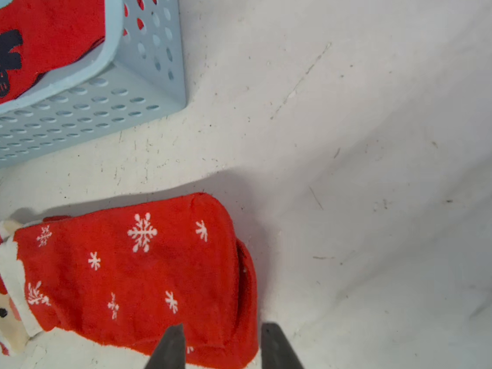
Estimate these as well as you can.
- L/R of the Santa sock at (118,273) w.r.t. gripper: left
- gripper advance to level with the Santa sock at (118,273): 3.3 in
